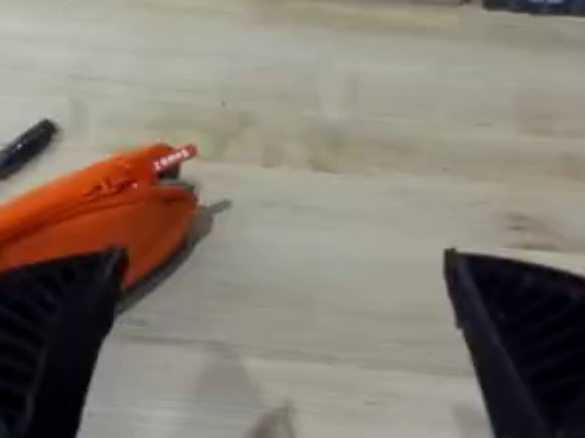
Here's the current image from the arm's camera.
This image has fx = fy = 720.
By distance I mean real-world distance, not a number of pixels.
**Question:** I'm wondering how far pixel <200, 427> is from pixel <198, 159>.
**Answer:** 0.188 metres

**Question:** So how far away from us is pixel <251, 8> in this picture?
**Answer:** 0.574 metres

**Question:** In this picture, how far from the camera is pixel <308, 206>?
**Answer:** 0.501 metres

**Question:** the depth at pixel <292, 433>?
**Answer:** 0.439 metres

